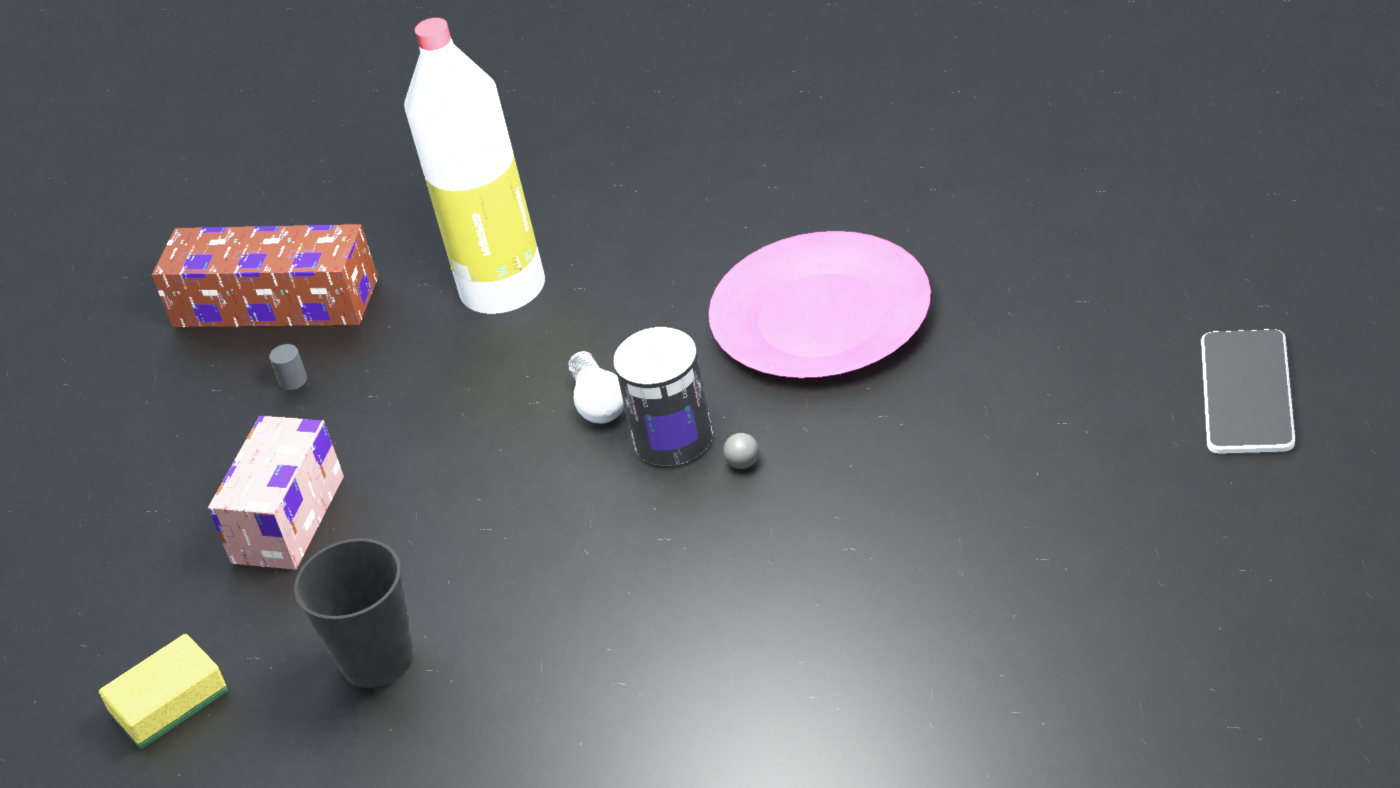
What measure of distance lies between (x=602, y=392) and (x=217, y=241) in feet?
1.571

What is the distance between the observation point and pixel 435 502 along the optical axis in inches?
85.39

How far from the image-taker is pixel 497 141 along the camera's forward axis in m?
2.242

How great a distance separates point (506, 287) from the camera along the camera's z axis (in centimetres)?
233.7

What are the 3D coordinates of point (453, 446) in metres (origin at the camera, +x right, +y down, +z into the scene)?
(-0.231, 0.049, 2.221)

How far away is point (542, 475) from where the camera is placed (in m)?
2.173

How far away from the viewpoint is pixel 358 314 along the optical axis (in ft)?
7.787

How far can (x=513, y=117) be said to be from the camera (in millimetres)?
2603

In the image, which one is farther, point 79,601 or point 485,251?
point 485,251

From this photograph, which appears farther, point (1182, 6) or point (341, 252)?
point (1182, 6)

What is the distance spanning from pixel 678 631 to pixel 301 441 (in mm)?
403

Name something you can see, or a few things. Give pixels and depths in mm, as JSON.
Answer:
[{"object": "box", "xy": [266, 276], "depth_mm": 2350}, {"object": "bulb", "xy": [595, 390], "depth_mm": 2180}]

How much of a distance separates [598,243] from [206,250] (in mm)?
395

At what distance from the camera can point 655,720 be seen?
1937 millimetres

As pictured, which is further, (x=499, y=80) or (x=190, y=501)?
(x=499, y=80)

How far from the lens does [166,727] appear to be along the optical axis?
2008 millimetres

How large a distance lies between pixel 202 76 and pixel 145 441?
627 mm

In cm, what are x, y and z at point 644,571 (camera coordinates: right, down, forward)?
(-4.8, 15.4, 206.3)
